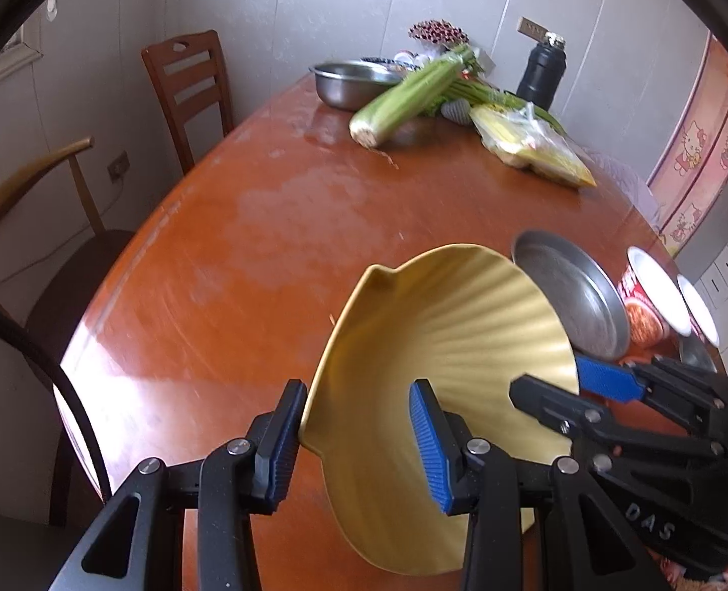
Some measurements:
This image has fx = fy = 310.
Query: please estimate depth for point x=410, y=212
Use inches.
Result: 10.4
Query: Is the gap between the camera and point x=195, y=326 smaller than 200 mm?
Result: yep
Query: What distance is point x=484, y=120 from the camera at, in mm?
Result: 417
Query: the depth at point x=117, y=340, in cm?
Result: 14.5
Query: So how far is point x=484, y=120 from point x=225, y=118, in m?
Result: 1.005
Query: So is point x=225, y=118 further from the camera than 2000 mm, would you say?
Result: nope
